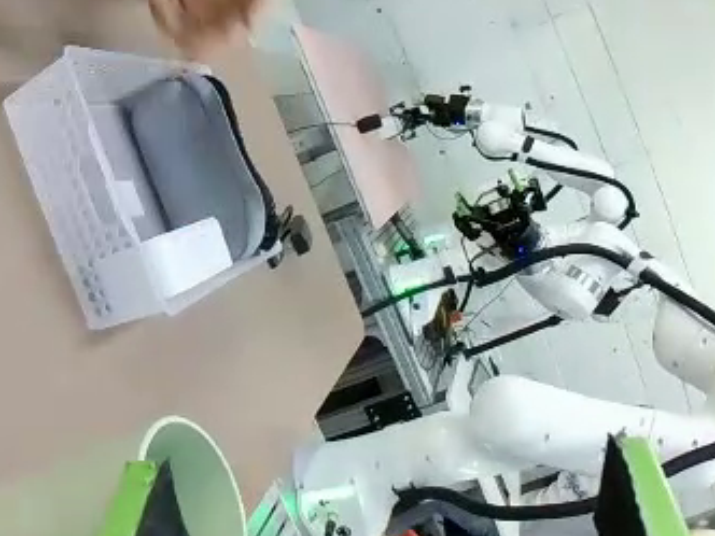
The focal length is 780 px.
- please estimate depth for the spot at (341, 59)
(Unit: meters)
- 2.36 meters
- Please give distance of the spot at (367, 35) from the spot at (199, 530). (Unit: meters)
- 3.16 meters
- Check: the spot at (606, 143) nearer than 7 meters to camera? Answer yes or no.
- yes
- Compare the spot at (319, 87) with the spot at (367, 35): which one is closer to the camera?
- the spot at (319, 87)
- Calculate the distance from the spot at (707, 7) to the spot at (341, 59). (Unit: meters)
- 1.69 meters
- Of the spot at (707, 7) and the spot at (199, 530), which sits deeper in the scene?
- the spot at (707, 7)
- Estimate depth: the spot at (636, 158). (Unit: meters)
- 3.17 meters
